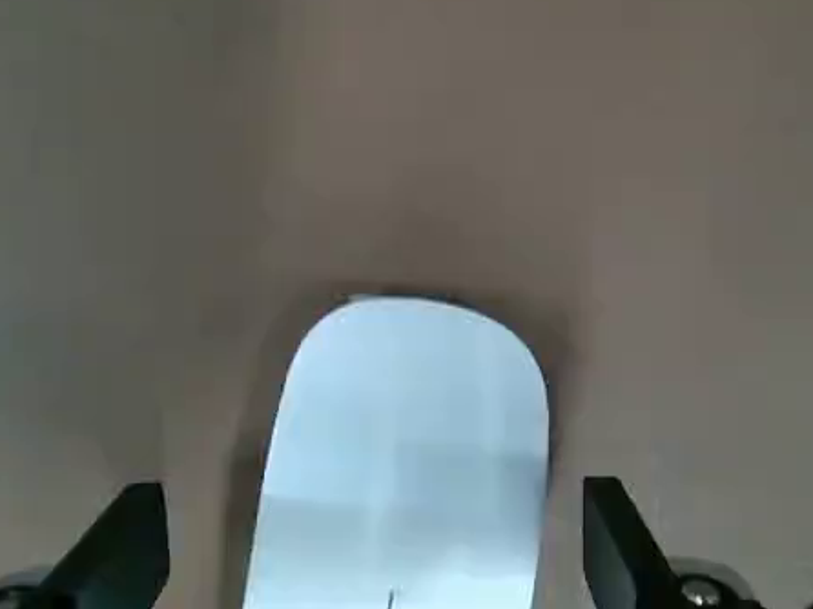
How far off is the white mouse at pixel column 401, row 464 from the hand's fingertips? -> The gap is 17 mm.
